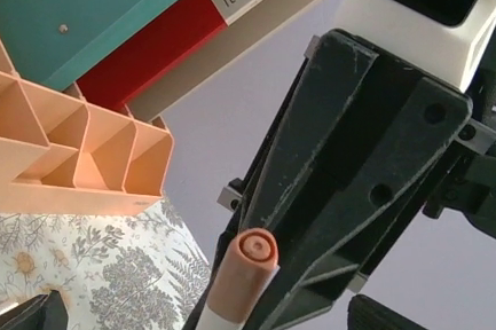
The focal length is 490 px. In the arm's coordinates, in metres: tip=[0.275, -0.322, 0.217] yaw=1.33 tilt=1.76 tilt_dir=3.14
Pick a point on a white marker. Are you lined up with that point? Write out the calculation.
White marker: at (249, 261)
Going straight down, the gripper lands: below the picture
Offset right in the picture ≈ -0.015 m
Offset up in the picture ≈ -0.019 m, ignoring height (the point only appears above the landing spot because of the viewpoint)
Picture right, in the arm's axes = (cos(yaw), sin(yaw)) = (cos(1.33), sin(1.33)) = (0.238, 0.971)
Picture up, in the arm's axes = (-sin(yaw), cos(yaw)) = (-0.971, 0.238)
Move = offset right × picture right + offset up × picture up = -0.015 × (0.238, 0.971) + (-0.019) × (-0.971, 0.238) = (0.015, -0.019) m
New position = tip + move = (0.275, -0.322) + (0.015, -0.019) = (0.290, -0.341) m
Distance to move = √(0.015² + (-0.019)²) = 0.024 m
Lined up (within 0.02 m)? 0.024 ≥ 0.02, so no
